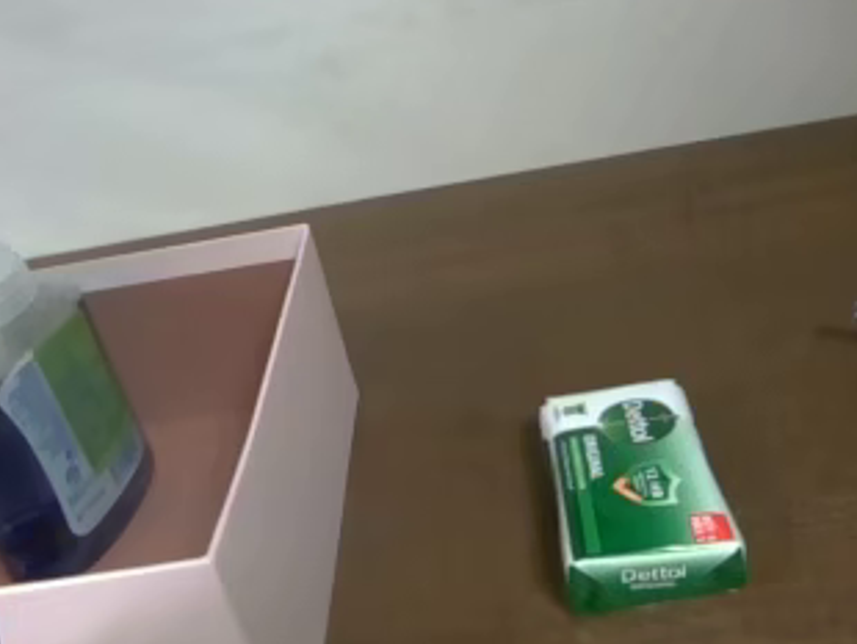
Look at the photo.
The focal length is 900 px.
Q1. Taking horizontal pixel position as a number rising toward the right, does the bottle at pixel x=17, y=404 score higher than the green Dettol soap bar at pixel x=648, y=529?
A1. no

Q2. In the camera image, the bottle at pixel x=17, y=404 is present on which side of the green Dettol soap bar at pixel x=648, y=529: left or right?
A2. left

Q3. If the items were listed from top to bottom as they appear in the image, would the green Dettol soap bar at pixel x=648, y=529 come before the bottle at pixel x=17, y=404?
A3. no

